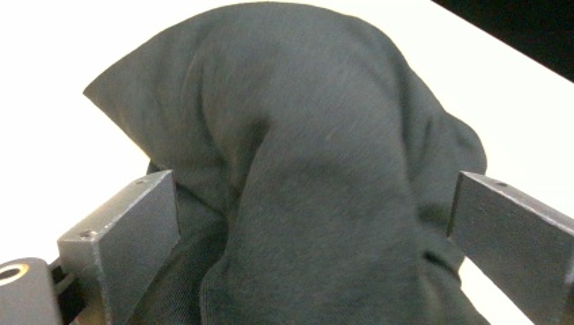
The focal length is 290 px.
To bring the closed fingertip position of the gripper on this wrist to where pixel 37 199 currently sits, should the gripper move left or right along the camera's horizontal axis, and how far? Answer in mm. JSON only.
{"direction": "left", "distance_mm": 126}

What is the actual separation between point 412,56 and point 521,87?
101 millimetres

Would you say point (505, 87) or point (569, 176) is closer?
point (569, 176)

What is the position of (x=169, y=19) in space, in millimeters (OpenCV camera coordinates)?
(-98, -119, 244)

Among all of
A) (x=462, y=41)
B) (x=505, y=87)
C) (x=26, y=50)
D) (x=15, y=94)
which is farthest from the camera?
(x=462, y=41)

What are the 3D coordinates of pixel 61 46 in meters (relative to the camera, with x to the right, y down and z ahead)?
(-0.158, -0.081, 0.204)

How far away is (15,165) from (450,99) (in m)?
0.28

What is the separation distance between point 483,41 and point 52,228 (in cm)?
38.3

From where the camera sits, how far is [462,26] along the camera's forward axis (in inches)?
12.38

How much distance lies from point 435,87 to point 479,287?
0.528 feet

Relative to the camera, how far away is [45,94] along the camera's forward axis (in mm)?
176

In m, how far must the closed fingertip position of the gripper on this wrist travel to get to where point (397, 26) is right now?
0.25

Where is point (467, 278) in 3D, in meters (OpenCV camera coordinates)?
(0.085, 0.054, 0.137)

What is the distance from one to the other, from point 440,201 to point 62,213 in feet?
0.54

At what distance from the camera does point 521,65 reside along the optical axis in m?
0.28

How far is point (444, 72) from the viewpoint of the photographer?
0.26 metres

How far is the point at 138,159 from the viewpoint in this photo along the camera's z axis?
157 mm

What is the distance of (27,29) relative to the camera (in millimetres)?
211

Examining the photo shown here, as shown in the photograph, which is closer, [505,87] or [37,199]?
[37,199]

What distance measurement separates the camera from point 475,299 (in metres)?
0.13

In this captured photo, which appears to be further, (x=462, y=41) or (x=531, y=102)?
(x=462, y=41)

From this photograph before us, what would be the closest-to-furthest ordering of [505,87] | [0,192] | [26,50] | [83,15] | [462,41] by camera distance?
1. [0,192]
2. [26,50]
3. [83,15]
4. [505,87]
5. [462,41]

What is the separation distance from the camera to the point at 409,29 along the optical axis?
0.29 metres

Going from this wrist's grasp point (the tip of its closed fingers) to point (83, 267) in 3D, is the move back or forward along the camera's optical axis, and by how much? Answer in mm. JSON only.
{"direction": "back", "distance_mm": 57}

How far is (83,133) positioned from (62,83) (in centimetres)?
4.8

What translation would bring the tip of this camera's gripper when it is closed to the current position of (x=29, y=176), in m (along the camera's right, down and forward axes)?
(-0.135, -0.001, 0.029)

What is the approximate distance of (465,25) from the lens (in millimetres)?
317
